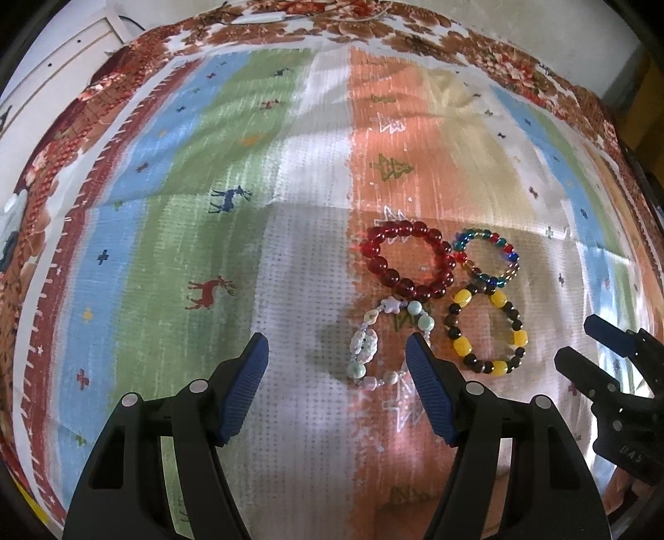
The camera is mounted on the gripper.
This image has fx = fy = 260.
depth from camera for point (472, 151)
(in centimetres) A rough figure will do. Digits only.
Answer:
25
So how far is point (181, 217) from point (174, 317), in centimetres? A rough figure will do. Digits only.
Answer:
8
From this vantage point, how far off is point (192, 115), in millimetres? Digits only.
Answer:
240
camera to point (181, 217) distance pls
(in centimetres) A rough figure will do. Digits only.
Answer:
18
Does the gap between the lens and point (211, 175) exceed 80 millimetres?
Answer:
yes
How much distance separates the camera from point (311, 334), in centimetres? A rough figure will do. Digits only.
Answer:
16
